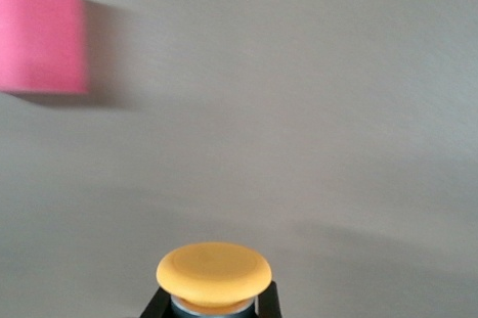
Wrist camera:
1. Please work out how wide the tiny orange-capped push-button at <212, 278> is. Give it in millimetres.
37 millimetres
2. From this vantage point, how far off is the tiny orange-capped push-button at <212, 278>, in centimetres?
12.3 centimetres
